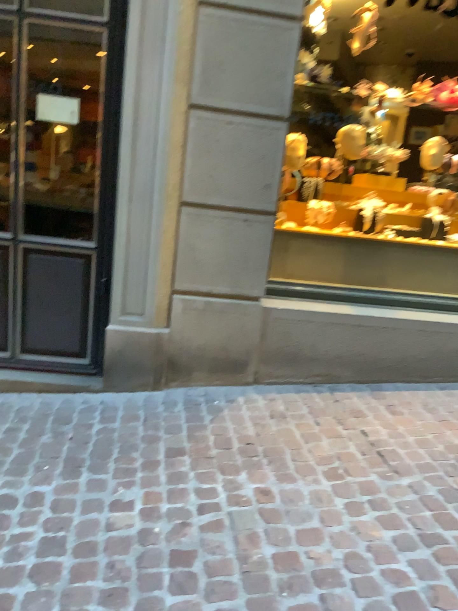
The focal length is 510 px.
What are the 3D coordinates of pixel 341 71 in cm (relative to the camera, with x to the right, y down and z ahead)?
(70, -140, 314)

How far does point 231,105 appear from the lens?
2598mm

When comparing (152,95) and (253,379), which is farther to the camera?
(253,379)

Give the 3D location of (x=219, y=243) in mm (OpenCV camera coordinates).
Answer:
(-47, -301, 2766)

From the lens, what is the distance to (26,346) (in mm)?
2885

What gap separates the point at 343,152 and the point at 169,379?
6.01 ft

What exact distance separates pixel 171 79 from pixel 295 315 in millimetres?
1405

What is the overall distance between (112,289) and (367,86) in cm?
199

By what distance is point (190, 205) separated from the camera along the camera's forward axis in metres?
2.70

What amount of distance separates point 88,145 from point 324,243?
150 cm

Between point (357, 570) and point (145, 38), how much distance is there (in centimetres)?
244

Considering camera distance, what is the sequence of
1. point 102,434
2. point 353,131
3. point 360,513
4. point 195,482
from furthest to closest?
1. point 353,131
2. point 102,434
3. point 195,482
4. point 360,513

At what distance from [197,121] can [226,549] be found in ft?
6.46

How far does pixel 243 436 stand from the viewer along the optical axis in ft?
7.81

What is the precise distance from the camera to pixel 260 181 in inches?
106

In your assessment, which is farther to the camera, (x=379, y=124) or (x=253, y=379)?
(x=379, y=124)

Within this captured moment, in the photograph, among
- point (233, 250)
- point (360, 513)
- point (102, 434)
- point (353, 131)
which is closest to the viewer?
point (360, 513)

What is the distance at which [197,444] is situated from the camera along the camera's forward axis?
231 centimetres

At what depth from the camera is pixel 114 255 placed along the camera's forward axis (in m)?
2.70

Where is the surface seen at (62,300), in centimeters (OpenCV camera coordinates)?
(-93, 1, 285)

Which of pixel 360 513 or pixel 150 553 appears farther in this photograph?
pixel 360 513

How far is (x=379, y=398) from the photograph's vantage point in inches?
111

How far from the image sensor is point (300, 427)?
2.48m
